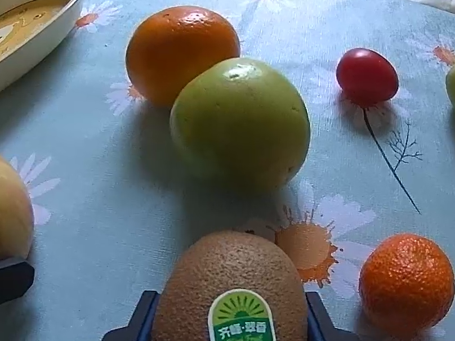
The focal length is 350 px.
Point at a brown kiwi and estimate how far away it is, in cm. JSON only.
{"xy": [225, 260], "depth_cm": 10.2}
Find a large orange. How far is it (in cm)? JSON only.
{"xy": [178, 41], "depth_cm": 14.1}
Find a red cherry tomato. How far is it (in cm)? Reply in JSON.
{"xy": [366, 77], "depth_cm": 16.0}
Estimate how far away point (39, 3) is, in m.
0.265
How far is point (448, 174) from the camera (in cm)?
15.1
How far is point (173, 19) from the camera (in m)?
0.144
